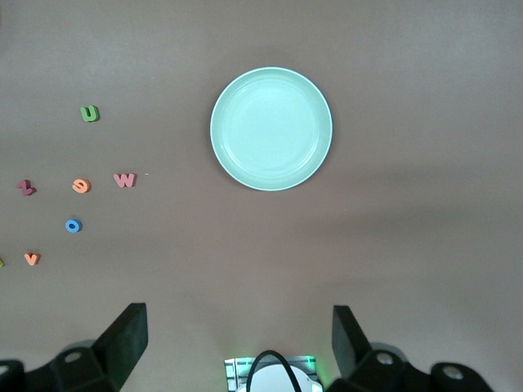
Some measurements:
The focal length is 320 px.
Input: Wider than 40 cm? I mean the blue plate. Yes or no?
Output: no
